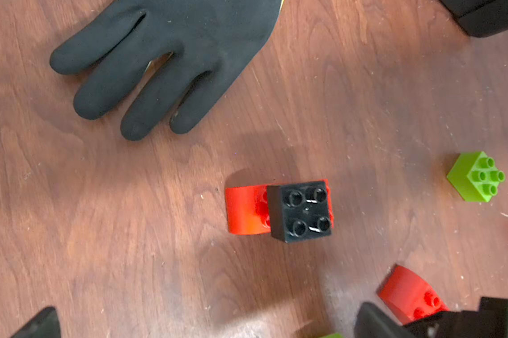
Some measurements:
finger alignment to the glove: 10 mm left; 71 mm up
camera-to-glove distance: 224 mm
